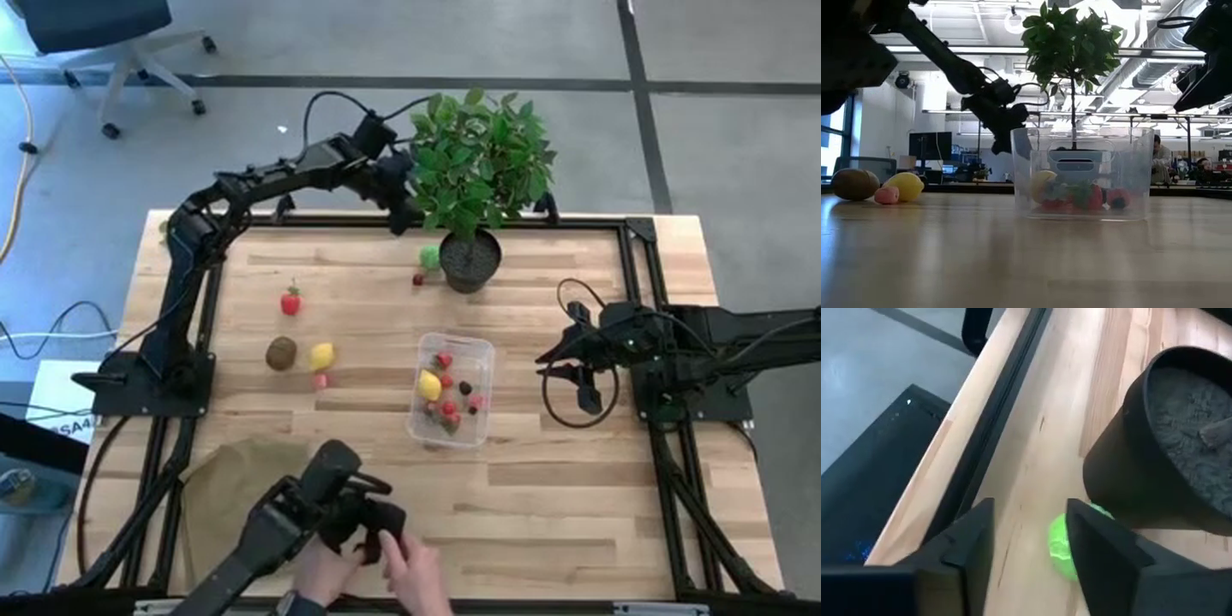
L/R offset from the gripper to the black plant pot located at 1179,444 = 8.7 cm right
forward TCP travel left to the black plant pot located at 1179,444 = 5.6 cm
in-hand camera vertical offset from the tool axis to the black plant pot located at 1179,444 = 1.2 cm up
